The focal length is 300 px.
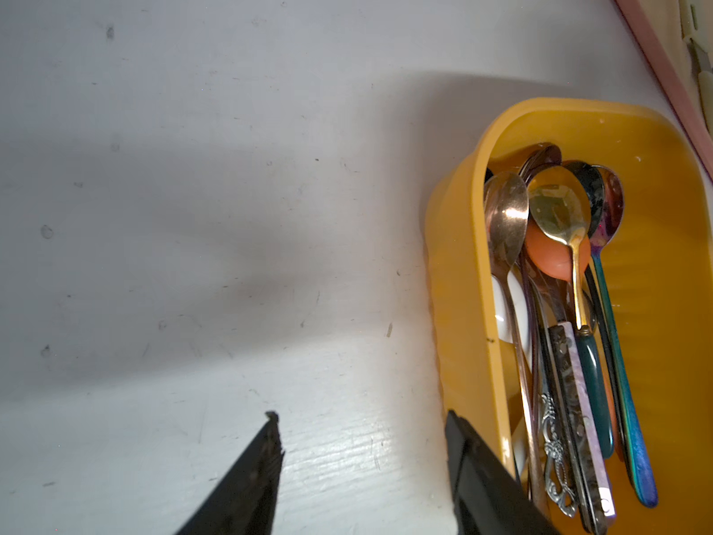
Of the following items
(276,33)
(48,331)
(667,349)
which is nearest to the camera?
(48,331)

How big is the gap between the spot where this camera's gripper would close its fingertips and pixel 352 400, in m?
0.076

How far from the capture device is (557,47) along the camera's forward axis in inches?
8.99

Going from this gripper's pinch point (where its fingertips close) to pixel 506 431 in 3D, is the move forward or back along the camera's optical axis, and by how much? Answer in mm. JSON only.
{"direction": "forward", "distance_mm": 23}

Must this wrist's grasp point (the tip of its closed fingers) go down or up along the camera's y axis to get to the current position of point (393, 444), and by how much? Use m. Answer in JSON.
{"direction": "down", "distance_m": 0.047}

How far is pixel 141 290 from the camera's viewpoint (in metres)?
0.143

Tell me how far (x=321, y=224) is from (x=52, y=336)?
5.04 inches

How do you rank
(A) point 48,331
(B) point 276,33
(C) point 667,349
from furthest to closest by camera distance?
(C) point 667,349
(B) point 276,33
(A) point 48,331

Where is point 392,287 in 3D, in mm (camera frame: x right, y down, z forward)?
(22, 11, 179)

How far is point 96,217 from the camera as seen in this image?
0.457 ft

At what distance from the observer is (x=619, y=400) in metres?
0.196

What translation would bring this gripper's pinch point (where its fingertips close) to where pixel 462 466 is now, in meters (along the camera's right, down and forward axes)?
(0.026, 0.002, -0.015)

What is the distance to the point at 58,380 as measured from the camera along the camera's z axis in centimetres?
13.3

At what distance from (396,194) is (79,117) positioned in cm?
15.9

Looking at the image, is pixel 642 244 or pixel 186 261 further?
pixel 642 244

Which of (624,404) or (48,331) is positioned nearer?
(48,331)

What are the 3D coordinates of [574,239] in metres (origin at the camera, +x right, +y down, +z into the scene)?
(0.130, -0.016, 0.175)

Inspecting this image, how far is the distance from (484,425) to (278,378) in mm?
101

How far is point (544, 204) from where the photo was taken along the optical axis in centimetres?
17.6

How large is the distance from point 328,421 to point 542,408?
131 millimetres

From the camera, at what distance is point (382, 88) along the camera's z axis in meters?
0.183

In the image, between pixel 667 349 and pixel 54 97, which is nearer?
pixel 54 97

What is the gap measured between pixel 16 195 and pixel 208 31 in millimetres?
113

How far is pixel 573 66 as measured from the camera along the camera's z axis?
0.763 ft

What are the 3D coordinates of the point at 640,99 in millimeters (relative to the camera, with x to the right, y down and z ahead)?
(250, -138, 254)

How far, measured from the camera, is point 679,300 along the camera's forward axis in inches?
7.06

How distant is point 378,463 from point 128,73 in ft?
0.752
